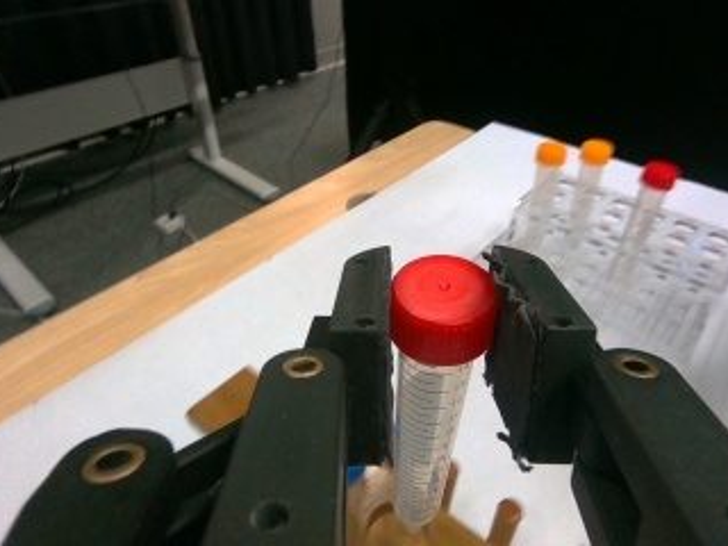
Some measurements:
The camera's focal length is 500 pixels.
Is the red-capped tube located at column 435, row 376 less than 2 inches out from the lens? no
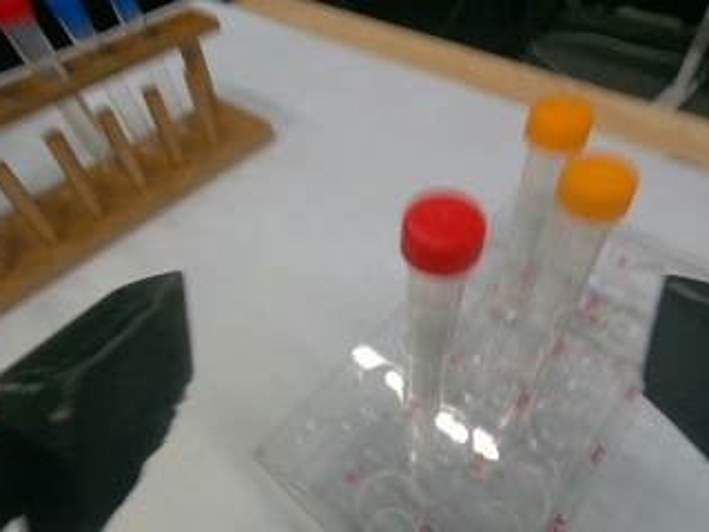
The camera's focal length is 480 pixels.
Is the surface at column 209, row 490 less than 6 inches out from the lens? no
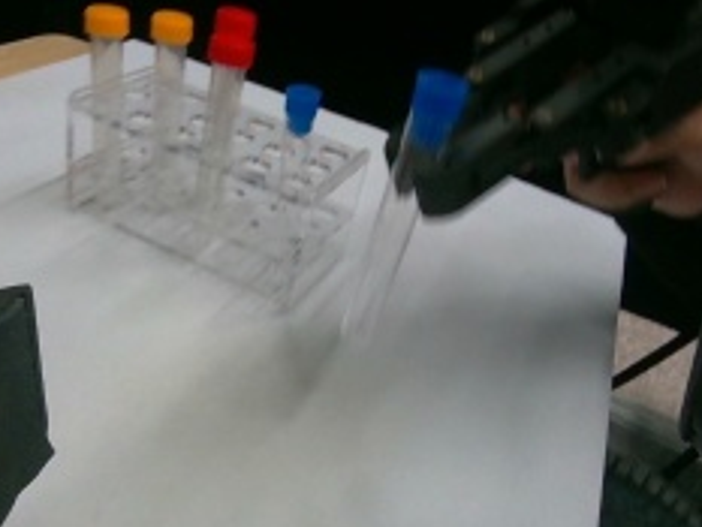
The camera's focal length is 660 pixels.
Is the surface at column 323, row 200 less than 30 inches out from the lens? yes
